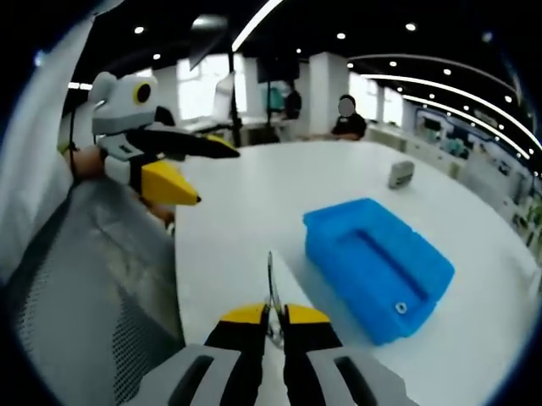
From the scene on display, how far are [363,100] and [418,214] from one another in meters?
5.33

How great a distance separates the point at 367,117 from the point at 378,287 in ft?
18.55

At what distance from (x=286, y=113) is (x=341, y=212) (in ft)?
7.23

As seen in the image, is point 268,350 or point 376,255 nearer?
point 268,350

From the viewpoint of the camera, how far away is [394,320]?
9.5 cm

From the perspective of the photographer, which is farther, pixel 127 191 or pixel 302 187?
pixel 302 187

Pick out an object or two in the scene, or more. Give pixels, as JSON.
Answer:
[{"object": "tweezers", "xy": [271, 288]}]

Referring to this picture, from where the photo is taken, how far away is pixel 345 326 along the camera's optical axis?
0.14 meters

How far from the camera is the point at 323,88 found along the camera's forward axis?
2858mm

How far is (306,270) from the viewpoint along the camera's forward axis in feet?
0.66

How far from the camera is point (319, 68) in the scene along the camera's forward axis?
2668 mm

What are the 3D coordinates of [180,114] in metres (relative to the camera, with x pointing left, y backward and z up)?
(1.940, -2.948, 2.132)

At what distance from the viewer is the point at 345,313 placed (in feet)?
0.50

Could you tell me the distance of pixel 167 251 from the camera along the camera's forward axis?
225 mm

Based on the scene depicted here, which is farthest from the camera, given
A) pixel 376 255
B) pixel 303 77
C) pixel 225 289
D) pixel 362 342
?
pixel 303 77

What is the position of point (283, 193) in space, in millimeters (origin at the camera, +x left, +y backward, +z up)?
(-20, -360, 46)

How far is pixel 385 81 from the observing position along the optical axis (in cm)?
346.0

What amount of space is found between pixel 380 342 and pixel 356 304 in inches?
1.91
